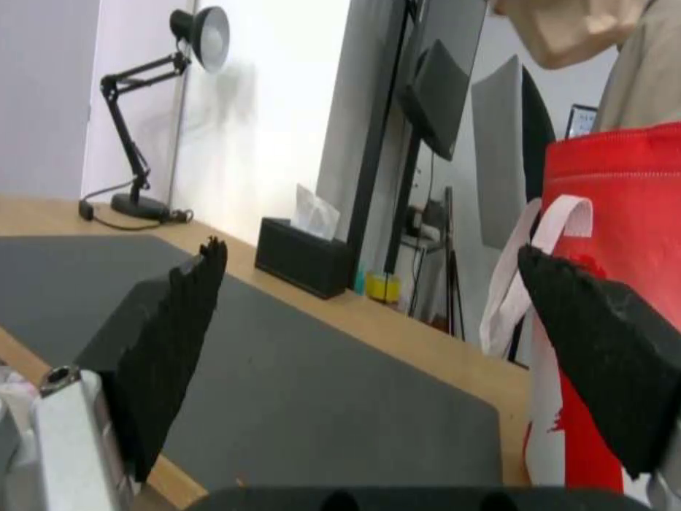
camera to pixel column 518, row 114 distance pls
Approximately 61.3 inches.
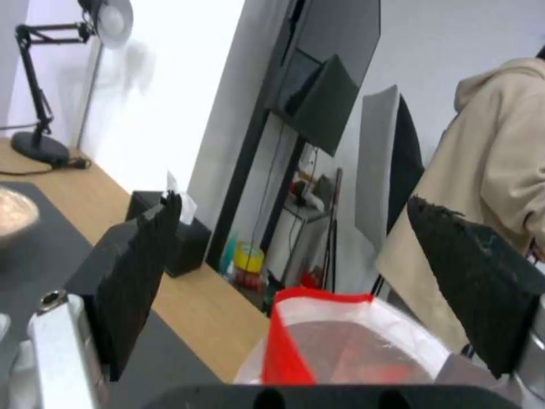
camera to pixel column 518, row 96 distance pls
Approximately 30.6 inches.
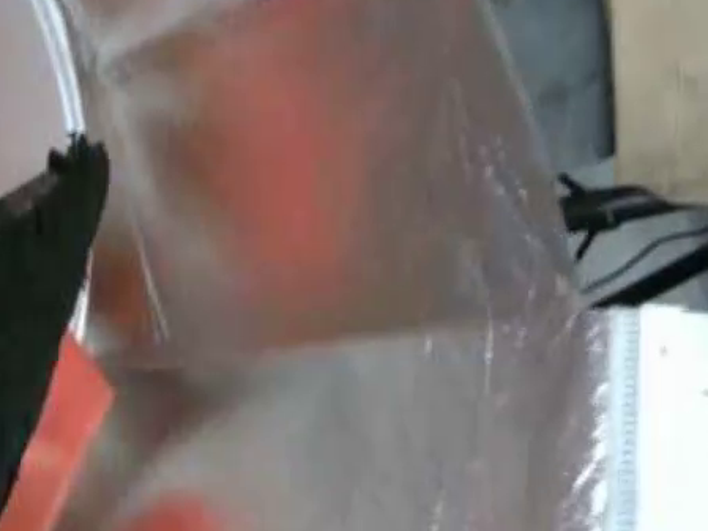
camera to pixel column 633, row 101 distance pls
Approximately 31.6 inches.
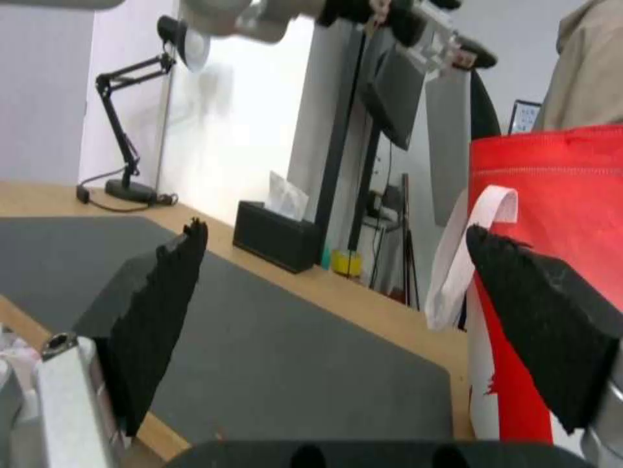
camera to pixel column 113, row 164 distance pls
Approximately 48.8 inches.
